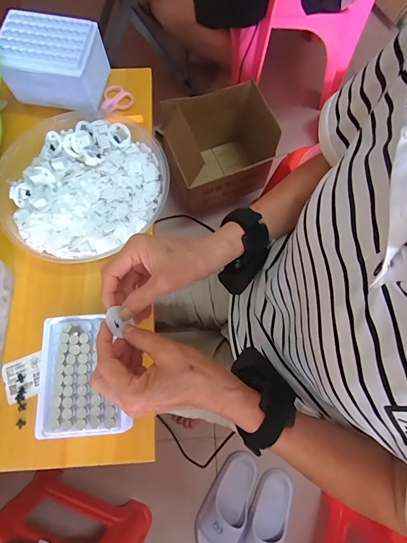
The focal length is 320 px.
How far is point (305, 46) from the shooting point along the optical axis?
119.0 cm

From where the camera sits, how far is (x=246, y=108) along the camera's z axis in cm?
94.9

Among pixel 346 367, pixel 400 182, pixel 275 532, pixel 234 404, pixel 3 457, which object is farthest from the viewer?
pixel 275 532

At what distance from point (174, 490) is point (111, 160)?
34.12 inches

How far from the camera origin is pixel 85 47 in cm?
45.5

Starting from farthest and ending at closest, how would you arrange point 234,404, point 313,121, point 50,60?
point 313,121, point 50,60, point 234,404

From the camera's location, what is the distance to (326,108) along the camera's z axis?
1.077 ft

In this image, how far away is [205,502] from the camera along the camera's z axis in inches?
30.19

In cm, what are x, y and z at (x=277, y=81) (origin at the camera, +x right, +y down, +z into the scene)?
(27.9, -71.3, 122.0)

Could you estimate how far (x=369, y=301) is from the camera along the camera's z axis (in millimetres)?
217

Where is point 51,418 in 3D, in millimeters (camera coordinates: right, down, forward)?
(-165, 159, 351)

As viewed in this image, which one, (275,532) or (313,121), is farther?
(313,121)

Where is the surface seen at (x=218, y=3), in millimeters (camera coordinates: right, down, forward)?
(35, -634, 765)

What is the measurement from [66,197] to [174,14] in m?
0.591

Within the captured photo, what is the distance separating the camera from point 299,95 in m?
1.303

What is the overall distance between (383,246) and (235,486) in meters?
0.772

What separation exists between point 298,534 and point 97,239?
0.854 m

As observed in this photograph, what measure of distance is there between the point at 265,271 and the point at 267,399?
152mm

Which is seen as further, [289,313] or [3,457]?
[3,457]

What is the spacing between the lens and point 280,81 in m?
1.225

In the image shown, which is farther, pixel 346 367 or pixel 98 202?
pixel 98 202

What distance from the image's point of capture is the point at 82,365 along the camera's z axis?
368 millimetres

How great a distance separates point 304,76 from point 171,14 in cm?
71.5
